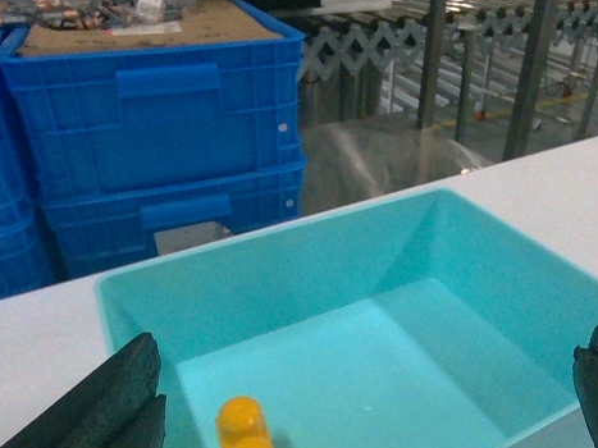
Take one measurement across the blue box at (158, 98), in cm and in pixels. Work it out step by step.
True span ≈ 29.3 cm
Opposite edges: (23, 117), (296, 80)
Span in the image = √((296 − 23)² + (117 − 80)²) = 275 px
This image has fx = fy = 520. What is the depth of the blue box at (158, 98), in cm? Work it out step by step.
Distance = focal length × true span / span in the image = 520 × 29.3 / 275 = 55.4 cm
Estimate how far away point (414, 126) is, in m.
1.663
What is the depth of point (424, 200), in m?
0.478
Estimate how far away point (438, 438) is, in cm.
36.8
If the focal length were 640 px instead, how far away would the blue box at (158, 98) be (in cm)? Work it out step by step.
Distance = focal length × true span / span in the image = 640 × 29.3 / 275 = 68.2 cm
